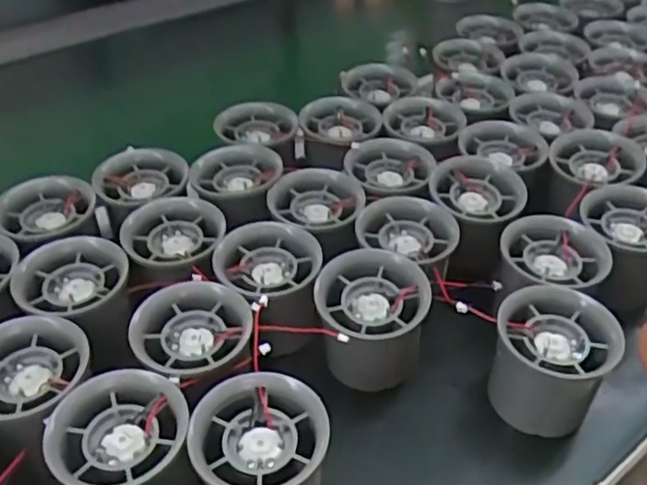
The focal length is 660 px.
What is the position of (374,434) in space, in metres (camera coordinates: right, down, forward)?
(0.026, 0.096, 0.327)

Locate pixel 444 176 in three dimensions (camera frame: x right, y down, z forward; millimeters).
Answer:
(74, -40, 400)

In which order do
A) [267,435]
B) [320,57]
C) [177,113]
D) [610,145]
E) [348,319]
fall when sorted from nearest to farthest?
1. [267,435]
2. [348,319]
3. [610,145]
4. [320,57]
5. [177,113]

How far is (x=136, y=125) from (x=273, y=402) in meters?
1.316

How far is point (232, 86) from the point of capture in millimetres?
1362

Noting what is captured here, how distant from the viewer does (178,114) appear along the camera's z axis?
1460mm

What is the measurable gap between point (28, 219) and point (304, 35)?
2.885 ft

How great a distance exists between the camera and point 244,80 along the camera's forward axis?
1.344 metres

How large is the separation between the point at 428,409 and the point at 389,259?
0.262ft

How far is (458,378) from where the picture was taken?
1.150ft

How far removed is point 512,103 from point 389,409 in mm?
249

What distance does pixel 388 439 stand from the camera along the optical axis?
327mm

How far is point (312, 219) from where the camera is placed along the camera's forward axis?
38.6cm

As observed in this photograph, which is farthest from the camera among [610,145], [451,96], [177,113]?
[177,113]

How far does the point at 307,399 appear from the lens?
0.924ft

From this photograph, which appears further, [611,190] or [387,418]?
[611,190]

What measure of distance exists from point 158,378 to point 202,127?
1282 millimetres

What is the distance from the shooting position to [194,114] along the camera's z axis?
4.785 ft

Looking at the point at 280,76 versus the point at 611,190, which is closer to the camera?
the point at 611,190

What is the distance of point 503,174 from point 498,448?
0.165 metres

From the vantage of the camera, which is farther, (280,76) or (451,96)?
(280,76)

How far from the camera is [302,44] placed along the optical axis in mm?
1208

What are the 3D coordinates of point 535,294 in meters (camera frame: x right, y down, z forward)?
(0.105, 0.026, 0.327)
